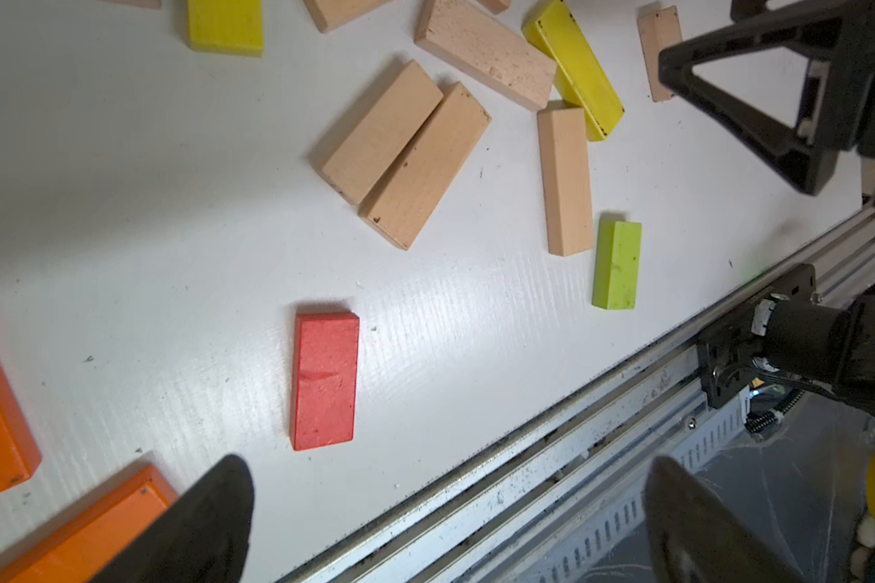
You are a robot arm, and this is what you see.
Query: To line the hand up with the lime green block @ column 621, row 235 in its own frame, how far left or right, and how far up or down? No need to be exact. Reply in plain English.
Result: The sideways and vertical offset from the gripper's axis to the lime green block @ column 621, row 235 is 5 inches to the right and 2 inches down.
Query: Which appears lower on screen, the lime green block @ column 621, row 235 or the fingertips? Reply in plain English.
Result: The fingertips are lower in the image.
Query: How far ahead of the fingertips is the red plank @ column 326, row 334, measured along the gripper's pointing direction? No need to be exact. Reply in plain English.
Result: Depth-wise, along the approach, the red plank @ column 326, row 334 lies in front of the fingers by 4 inches.
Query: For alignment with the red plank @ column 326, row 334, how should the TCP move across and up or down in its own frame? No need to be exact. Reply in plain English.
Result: The sideways and vertical offset from the gripper's axis to the red plank @ column 326, row 334 is 2 inches to the left and 2 inches down.
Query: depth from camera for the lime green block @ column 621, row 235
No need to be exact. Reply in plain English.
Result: The range from the camera to the lime green block @ column 621, row 235 is 12 inches.
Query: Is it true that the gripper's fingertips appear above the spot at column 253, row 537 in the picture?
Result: Yes.
